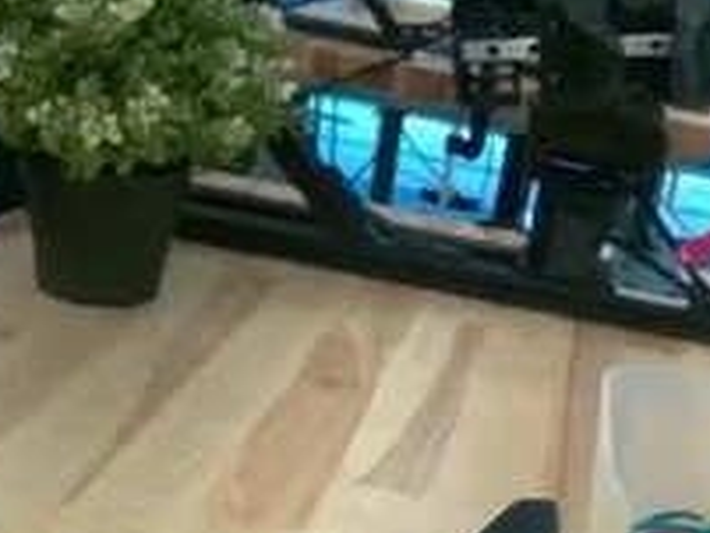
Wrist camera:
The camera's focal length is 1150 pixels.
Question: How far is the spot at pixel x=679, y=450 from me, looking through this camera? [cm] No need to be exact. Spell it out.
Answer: Fifty-seven centimetres

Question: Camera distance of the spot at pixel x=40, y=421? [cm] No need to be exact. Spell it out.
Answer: Fifty-two centimetres

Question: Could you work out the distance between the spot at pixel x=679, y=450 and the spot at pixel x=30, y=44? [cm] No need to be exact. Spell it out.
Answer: Thirty-seven centimetres

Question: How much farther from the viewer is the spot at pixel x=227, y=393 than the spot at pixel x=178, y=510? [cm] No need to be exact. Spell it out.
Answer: Eleven centimetres

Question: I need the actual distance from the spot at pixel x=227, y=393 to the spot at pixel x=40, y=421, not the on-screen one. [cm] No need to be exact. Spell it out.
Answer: Nine centimetres

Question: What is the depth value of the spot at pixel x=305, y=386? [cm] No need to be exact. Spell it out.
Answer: Fifty-nine centimetres

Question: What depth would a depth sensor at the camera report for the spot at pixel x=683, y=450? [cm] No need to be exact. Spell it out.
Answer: Fifty-seven centimetres

